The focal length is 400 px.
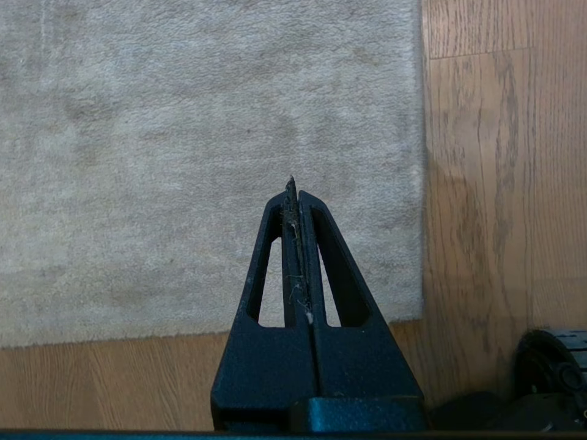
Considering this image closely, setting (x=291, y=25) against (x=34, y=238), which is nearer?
(x=291, y=25)

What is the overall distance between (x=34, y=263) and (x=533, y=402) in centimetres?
62.3

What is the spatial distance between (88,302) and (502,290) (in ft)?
1.90

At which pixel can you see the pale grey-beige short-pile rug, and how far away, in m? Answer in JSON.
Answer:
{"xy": [114, 152], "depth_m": 0.507}

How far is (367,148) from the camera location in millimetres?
513

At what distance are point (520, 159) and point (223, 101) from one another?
1.271ft

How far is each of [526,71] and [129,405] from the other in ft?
2.34

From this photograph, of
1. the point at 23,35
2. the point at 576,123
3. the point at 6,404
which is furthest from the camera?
the point at 6,404

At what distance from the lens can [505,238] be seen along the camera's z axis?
0.55 metres

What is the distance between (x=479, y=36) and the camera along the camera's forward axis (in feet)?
1.65

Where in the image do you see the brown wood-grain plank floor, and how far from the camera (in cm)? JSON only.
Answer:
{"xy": [529, 183], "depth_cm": 53.5}

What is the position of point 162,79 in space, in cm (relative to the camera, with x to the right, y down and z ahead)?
(-16.9, -18.0, 49.4)

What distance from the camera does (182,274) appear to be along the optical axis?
21.10 inches

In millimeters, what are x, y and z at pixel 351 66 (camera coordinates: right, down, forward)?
(70, -190, 497)

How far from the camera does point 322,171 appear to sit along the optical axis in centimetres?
51.7

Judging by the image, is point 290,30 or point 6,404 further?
point 6,404

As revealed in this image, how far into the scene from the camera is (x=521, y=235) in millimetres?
546

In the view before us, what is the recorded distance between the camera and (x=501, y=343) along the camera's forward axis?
57.0cm

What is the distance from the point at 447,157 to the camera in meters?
0.53
